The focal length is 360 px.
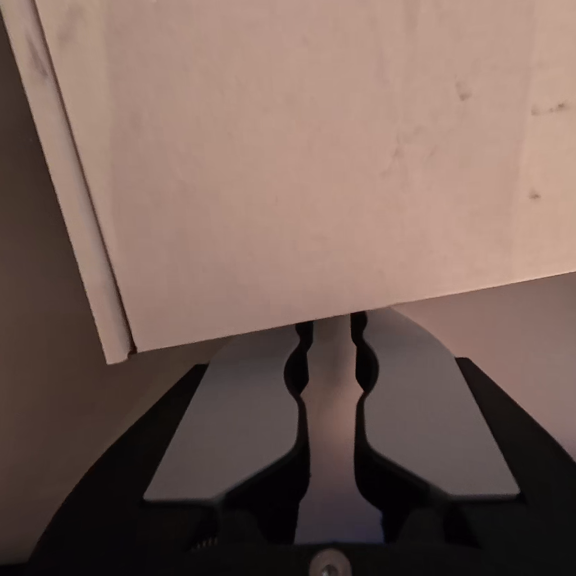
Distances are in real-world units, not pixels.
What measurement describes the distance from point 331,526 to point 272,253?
0.490 feet

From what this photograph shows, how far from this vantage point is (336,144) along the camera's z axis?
8.5 cm

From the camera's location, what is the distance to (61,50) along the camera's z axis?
0.263ft

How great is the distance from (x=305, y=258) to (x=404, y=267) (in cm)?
2.5

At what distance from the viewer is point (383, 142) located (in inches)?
3.36

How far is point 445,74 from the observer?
84 mm

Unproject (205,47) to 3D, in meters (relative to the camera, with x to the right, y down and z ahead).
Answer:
(-0.016, -0.048, 0.081)

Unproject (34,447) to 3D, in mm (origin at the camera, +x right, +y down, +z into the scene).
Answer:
(-96, 63, 149)

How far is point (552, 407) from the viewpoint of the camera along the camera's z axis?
166mm

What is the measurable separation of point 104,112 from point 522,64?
0.094 metres

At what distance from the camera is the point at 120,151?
83 millimetres

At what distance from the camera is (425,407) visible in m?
0.076

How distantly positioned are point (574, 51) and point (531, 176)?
30mm

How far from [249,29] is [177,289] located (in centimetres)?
5.6

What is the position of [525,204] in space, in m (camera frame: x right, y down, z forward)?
(0.062, -0.021, 0.089)

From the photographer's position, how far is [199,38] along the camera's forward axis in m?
0.081

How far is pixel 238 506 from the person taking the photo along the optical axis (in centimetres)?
6.3

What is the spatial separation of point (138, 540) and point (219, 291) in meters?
0.050
